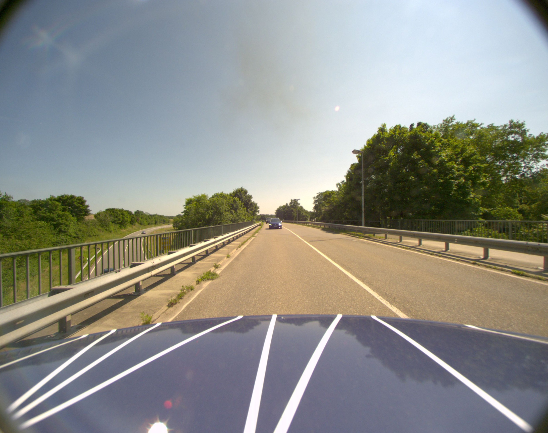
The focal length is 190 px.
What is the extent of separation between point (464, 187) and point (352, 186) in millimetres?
9216

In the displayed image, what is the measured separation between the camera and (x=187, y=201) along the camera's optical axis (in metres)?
34.5

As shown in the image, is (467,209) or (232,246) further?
(467,209)

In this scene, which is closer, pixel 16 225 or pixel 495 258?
pixel 495 258

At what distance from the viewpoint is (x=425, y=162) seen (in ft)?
55.7

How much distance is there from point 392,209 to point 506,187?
2337 centimetres

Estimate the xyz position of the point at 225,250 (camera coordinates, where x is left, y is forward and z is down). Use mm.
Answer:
(2521, 9739, 1608)

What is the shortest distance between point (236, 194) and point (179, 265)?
39445 mm

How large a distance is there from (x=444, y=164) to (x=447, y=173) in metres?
0.82

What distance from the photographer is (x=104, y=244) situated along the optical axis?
196 feet

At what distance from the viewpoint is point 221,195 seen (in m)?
32.8

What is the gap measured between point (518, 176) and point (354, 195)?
76.9 ft

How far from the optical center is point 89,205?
52.1 meters

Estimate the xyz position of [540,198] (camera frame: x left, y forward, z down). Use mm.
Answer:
(-41920, 30360, -3121)

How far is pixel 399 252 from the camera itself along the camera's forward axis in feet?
27.2

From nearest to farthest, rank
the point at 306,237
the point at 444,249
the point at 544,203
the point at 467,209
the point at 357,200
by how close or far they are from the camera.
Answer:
the point at 444,249 < the point at 306,237 < the point at 467,209 < the point at 357,200 < the point at 544,203

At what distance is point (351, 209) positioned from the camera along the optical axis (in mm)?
27873

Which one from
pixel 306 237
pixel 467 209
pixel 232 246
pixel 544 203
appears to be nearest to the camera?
pixel 232 246

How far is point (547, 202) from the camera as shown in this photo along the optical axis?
30.2 meters

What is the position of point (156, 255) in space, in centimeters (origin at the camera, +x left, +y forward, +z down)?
(367, 595, 112)

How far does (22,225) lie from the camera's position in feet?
75.0

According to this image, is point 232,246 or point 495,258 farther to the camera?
point 232,246

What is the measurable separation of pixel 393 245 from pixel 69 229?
57.9 meters
